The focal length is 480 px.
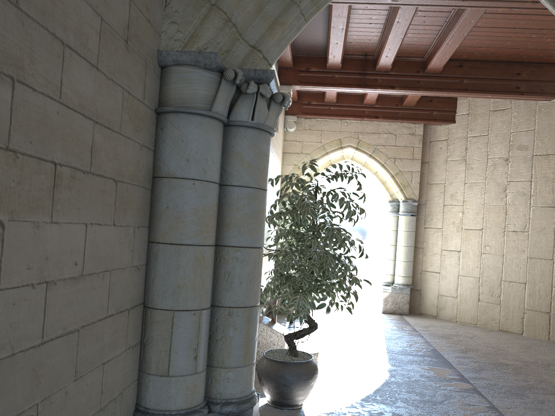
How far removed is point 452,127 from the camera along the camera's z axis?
7211mm

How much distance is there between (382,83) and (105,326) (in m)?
5.16

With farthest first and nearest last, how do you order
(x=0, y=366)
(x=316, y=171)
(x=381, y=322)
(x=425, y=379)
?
(x=381, y=322)
(x=425, y=379)
(x=316, y=171)
(x=0, y=366)

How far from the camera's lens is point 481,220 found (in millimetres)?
6796

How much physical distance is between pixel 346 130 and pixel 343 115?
247 millimetres

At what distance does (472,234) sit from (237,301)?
5.84 meters

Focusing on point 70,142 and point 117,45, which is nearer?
point 70,142

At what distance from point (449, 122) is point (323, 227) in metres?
5.06

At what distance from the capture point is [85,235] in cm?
126

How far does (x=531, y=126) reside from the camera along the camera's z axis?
6.35 metres

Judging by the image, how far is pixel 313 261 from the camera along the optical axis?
2928 millimetres

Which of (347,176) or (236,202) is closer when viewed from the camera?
(236,202)

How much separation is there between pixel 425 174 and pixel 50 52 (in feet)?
23.2

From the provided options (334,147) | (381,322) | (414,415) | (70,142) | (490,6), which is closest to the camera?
(70,142)

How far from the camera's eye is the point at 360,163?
7.57 m

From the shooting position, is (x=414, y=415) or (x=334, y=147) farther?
(x=334, y=147)

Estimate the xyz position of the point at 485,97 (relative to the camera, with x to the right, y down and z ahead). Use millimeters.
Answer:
(2523, -1613, 5813)

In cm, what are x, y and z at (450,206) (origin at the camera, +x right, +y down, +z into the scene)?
(258, -35, 716)

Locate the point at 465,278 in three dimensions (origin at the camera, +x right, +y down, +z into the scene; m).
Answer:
(2.71, 0.70, 6.93)

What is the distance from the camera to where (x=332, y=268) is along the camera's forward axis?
317 cm

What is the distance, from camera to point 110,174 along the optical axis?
138 centimetres

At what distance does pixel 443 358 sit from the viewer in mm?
4729

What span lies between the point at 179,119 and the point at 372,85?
461 cm
